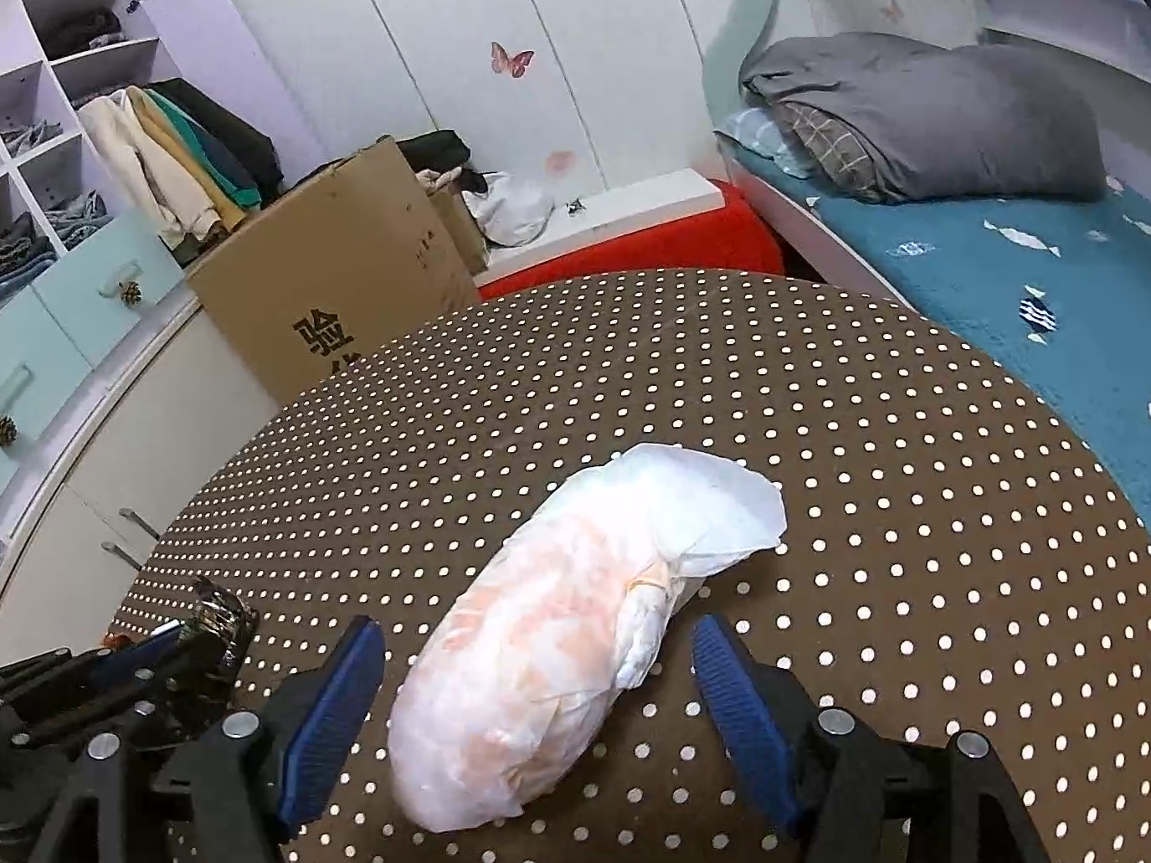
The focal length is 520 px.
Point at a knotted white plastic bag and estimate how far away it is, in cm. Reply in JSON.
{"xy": [562, 621], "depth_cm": 10.5}
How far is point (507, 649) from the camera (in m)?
0.101
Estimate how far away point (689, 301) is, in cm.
24.7
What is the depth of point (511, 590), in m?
0.112
